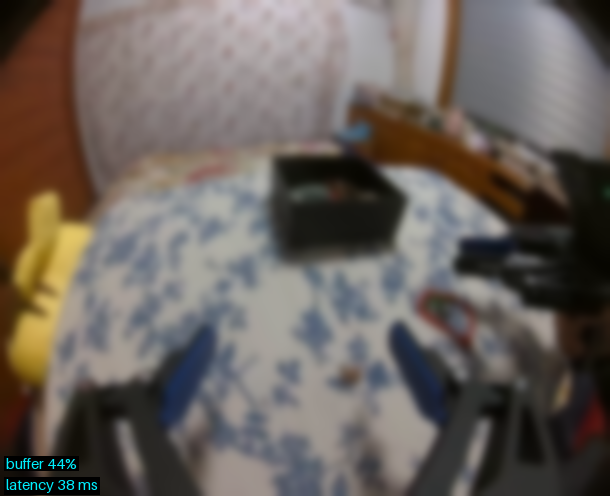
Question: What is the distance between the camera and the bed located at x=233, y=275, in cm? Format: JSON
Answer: {"answer_cm": 21.2}

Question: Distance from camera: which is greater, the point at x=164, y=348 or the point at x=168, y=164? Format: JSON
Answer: {"answer": "point at x=168, y=164"}

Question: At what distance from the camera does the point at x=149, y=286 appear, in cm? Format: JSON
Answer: {"answer_cm": 19.1}

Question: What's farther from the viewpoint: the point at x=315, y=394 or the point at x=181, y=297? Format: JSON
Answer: {"answer": "point at x=181, y=297"}

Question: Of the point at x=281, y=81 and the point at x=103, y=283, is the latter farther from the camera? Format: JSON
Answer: {"answer": false}

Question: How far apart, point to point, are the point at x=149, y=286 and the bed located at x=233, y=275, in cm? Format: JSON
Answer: {"answer_cm": 8.5}

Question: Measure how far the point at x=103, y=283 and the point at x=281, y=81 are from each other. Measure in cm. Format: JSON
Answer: {"answer_cm": 211.4}

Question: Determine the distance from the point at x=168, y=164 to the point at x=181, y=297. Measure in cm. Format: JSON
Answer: {"answer_cm": 123.0}

